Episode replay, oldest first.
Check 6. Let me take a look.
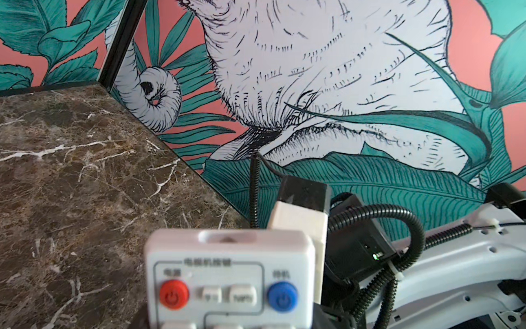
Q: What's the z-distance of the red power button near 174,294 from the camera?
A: About 7.5 cm.
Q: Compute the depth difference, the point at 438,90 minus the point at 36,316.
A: About 29.1 cm.
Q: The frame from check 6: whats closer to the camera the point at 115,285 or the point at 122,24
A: The point at 115,285.
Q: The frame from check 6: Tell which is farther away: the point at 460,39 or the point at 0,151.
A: The point at 460,39.
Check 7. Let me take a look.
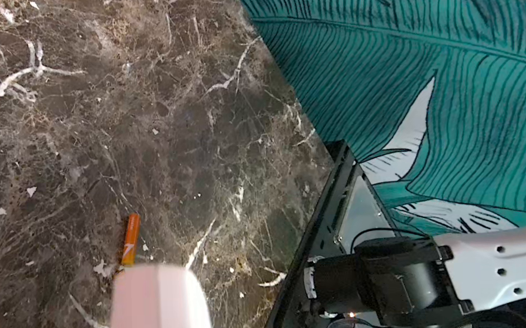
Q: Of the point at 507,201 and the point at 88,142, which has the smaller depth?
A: The point at 88,142.
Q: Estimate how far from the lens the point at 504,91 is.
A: About 64.6 cm.
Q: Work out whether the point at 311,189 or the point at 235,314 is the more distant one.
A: The point at 311,189.
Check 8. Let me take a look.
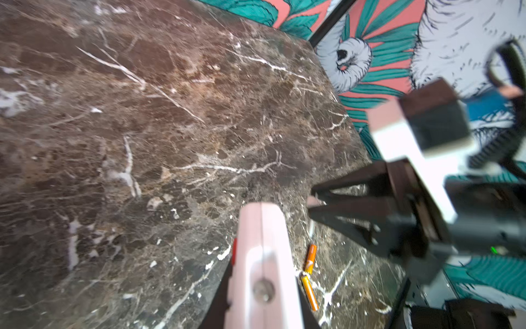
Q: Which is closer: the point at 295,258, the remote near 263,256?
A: The remote near 263,256.
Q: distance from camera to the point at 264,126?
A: About 36.6 cm.
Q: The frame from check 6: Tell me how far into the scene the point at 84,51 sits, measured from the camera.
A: About 63.1 cm.
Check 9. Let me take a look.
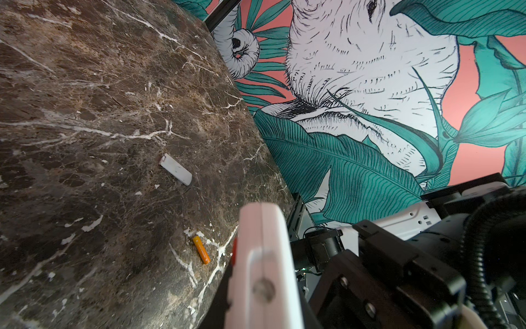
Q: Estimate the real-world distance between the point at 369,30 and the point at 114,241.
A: About 76.7 cm.
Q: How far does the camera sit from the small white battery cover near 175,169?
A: About 30.4 cm.
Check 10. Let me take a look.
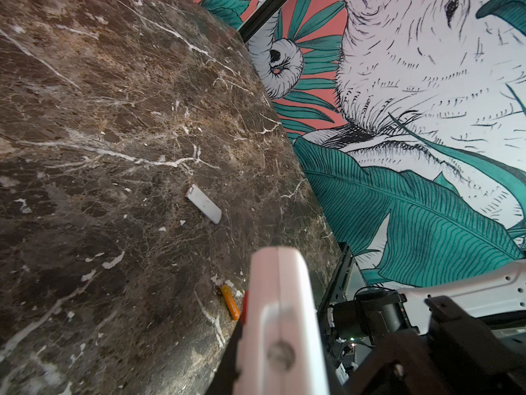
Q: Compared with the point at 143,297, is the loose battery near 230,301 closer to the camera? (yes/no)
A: No.
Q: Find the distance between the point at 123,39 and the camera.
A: About 32.9 cm.
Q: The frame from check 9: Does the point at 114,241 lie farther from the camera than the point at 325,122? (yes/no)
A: No.
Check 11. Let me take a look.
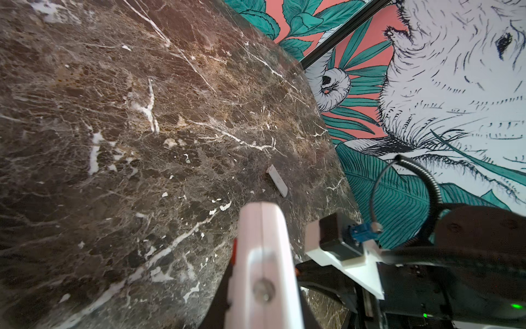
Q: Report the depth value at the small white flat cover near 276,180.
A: About 34.1 cm.
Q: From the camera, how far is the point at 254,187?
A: About 30.0 cm.
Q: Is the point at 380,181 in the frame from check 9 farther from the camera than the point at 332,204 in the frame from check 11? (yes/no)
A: Yes.
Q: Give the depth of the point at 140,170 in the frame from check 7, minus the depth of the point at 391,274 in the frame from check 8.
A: -7.1 cm.
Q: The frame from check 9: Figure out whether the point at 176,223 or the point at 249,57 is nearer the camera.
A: The point at 176,223.
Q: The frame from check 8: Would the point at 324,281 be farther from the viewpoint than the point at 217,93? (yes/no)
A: No.
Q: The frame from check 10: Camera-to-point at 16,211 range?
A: About 18.4 cm.
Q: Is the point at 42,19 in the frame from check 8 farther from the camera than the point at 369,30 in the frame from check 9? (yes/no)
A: No.
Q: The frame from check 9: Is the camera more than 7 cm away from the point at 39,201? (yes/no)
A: Yes.
